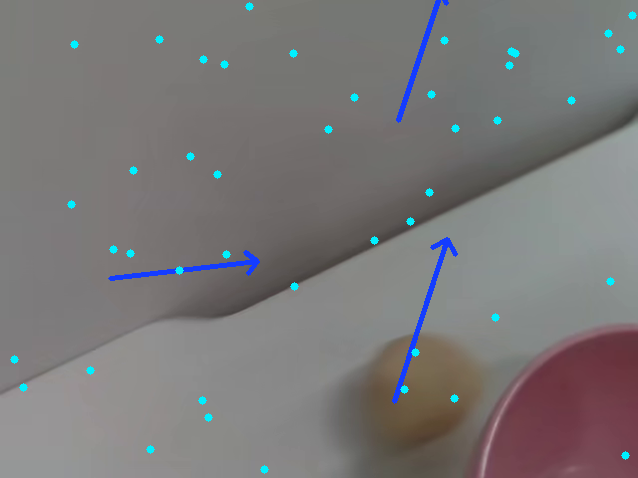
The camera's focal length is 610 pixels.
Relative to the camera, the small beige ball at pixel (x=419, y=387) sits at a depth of 296 mm.
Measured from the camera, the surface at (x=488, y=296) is 366 mm away.
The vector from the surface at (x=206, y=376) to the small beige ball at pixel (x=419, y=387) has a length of 139 mm.
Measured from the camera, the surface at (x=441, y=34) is 345 mm away.
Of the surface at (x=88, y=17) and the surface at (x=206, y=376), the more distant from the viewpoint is the surface at (x=206, y=376).
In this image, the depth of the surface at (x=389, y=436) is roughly 303 mm.
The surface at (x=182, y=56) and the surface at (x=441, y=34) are 149 mm apart.
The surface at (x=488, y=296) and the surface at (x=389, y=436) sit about 112 mm from each other.
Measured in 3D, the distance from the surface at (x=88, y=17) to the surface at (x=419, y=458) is 261 mm.
